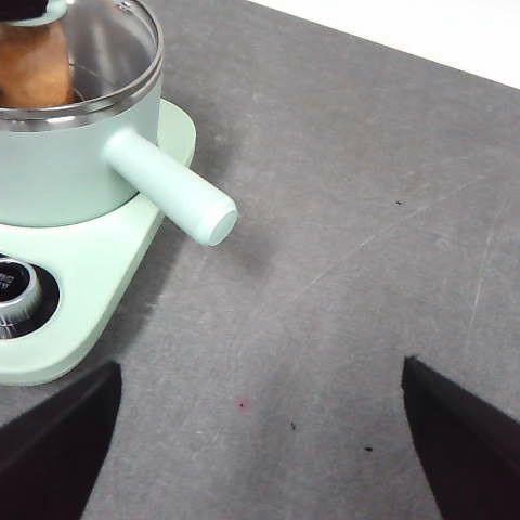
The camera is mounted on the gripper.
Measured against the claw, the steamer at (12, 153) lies left.
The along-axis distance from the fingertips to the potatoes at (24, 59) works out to 20.0 cm.
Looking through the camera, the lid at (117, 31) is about 31.7 cm away.
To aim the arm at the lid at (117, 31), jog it 9.2 cm left and 9.4 cm up.
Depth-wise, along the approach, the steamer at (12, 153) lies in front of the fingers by 16.4 cm.
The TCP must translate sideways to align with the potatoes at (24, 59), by 13.6 cm left.
